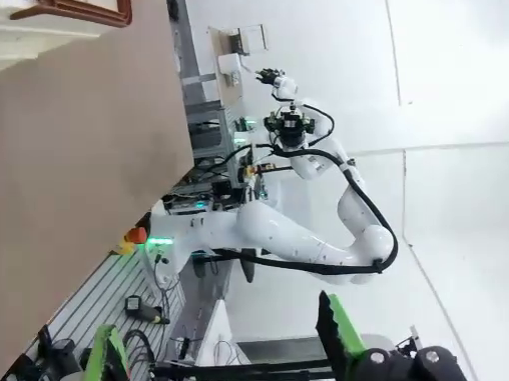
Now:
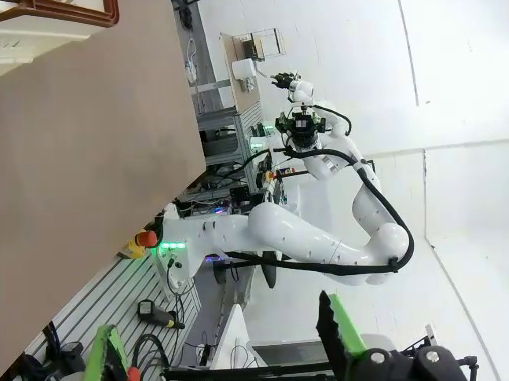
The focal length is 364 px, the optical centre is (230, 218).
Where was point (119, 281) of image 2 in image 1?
[107, 277]
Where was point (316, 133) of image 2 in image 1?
[304, 133]
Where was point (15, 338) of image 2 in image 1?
[15, 337]
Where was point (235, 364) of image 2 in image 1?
[218, 360]
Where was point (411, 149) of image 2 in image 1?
[391, 149]
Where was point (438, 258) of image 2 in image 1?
[416, 257]
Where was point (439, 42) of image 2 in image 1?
[425, 44]
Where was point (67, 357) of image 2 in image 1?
[59, 354]
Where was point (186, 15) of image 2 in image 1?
[173, 7]
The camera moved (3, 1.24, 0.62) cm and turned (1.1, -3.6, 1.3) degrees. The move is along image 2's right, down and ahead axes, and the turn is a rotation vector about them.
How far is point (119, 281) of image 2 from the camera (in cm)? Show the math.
Match in image 1: (107, 277)
Lens distortion: too large to triangulate
Depth: about 86.3 cm
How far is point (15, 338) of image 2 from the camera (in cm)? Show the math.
Match in image 1: (15, 337)
Lens distortion: too large to triangulate
Depth: about 38.1 cm
